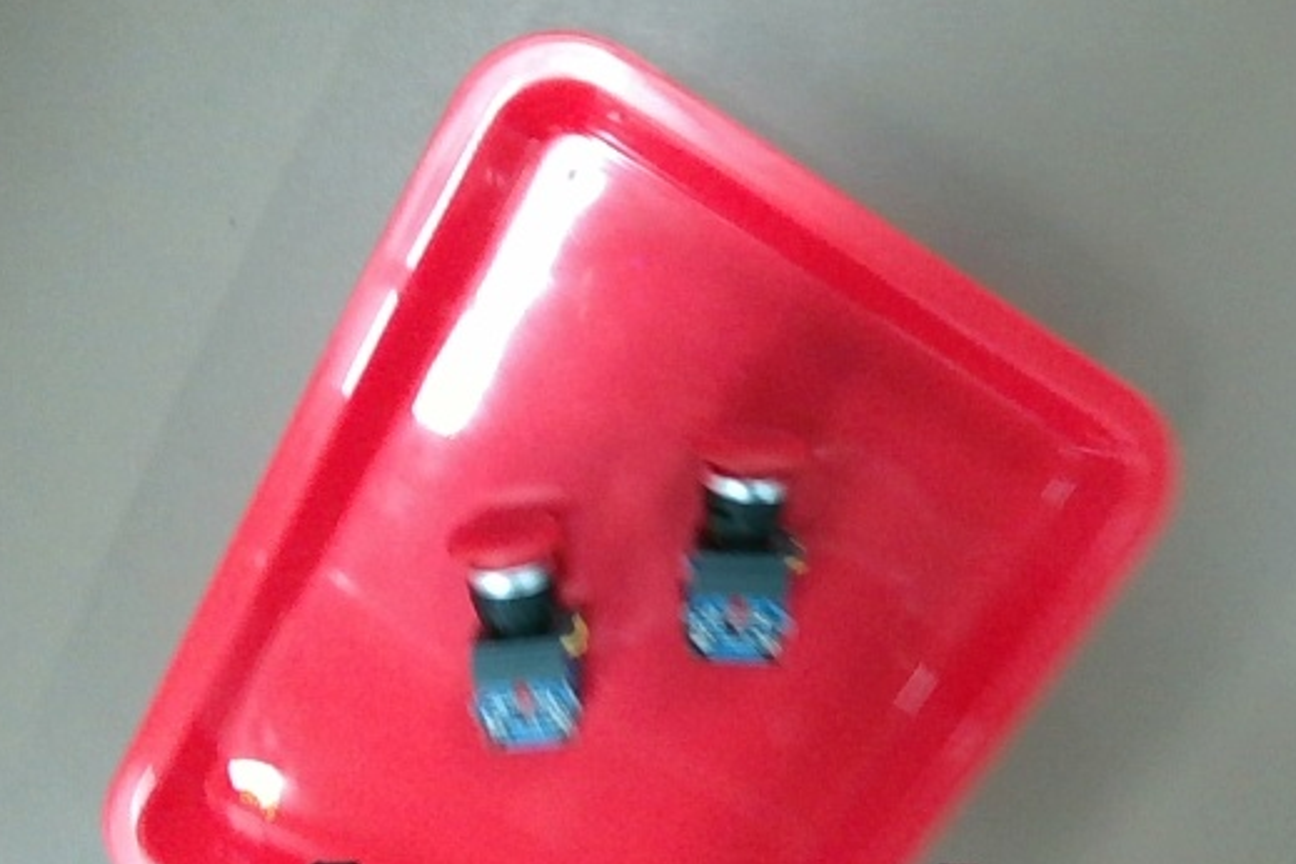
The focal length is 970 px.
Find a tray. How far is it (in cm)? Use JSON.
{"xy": [907, 735], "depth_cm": 36.9}
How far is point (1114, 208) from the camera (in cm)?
32.9
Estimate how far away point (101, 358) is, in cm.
32.0
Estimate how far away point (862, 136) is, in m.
0.32
